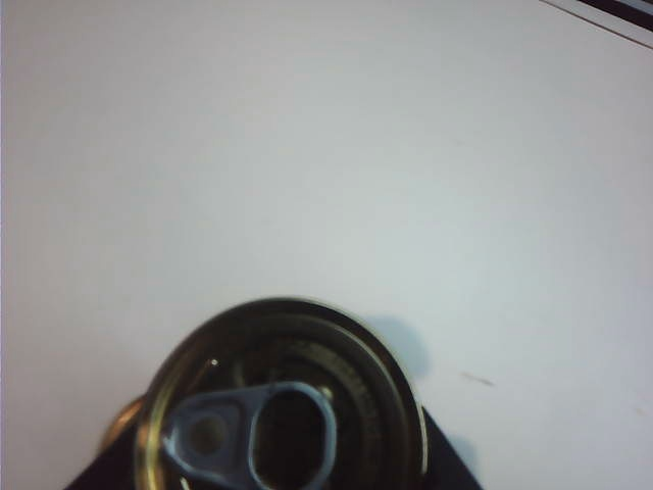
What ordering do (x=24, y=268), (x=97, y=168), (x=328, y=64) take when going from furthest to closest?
(x=328, y=64)
(x=97, y=168)
(x=24, y=268)

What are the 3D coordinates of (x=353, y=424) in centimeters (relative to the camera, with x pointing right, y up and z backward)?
(0.4, -3.4, -8.7)

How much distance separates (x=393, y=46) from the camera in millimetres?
322

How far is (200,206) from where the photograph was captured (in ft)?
0.895

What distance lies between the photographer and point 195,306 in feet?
0.798

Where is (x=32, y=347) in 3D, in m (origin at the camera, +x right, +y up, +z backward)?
(-0.155, -0.054, -0.240)

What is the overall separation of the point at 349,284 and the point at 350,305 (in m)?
0.012

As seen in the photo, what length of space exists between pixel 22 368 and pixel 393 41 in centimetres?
29.8

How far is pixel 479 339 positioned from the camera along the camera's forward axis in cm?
22.4

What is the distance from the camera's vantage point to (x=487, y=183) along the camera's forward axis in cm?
26.4

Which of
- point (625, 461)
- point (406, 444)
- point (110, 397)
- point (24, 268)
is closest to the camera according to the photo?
point (406, 444)

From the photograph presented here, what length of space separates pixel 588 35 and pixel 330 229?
8.78 inches

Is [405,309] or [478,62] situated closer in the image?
[405,309]

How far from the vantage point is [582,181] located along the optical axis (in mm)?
260

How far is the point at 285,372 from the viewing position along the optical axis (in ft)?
0.299

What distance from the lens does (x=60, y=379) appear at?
9.08 inches

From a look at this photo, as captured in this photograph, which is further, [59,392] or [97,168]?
[97,168]

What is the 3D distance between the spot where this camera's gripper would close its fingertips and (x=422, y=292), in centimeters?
15.3

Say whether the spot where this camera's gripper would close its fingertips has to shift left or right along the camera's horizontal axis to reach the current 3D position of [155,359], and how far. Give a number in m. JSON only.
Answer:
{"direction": "left", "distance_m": 0.079}

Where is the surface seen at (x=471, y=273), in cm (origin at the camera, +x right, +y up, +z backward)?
(7.2, -1.5, -24.0)

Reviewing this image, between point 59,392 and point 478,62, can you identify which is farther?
point 478,62

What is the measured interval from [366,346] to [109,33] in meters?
0.363

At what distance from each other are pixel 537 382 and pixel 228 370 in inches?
6.73

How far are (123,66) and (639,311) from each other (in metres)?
0.354

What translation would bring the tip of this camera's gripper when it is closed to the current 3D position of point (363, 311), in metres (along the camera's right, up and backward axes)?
(0.025, 0.003, -0.139)

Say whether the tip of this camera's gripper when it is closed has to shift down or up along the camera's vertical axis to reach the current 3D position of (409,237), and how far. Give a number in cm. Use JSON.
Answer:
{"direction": "up", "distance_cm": 4.1}

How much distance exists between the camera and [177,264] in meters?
0.256
